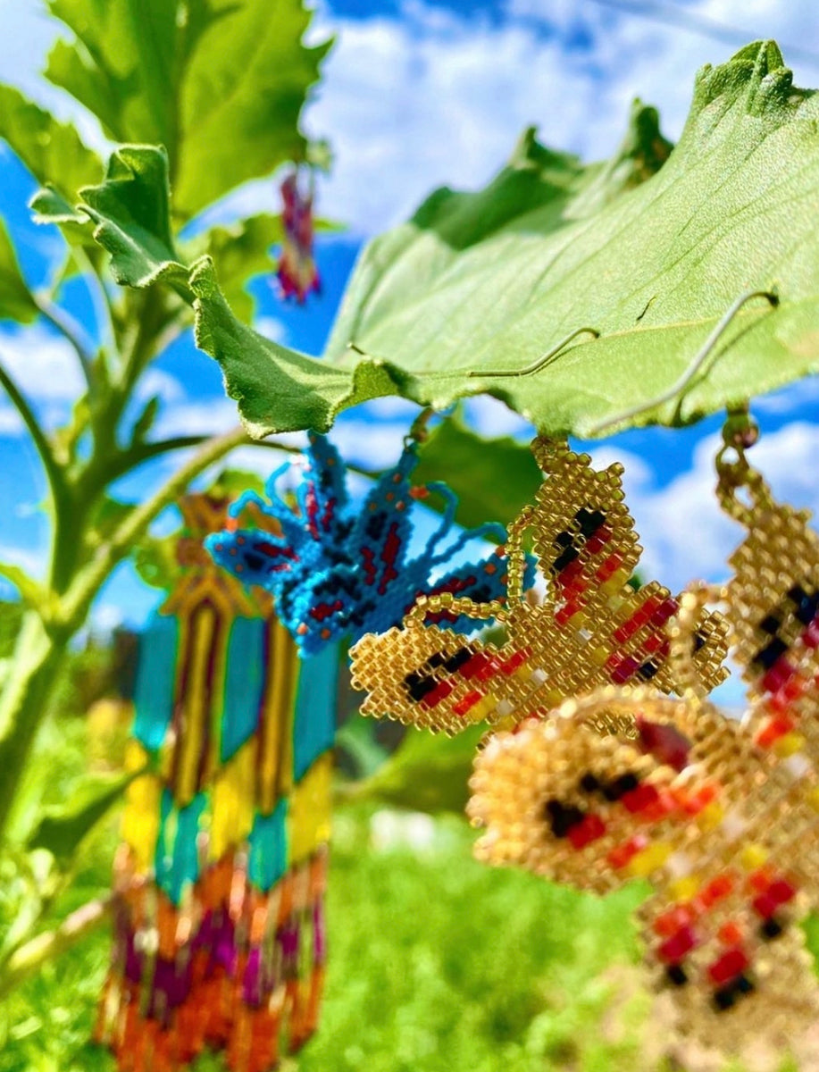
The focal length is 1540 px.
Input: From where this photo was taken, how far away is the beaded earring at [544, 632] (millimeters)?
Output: about 176 millimeters
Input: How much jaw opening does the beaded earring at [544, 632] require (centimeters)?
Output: about 3.6 centimeters
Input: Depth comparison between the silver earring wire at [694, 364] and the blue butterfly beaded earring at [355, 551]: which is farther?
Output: the blue butterfly beaded earring
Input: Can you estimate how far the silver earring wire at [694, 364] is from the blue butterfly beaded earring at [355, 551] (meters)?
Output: about 0.078 meters
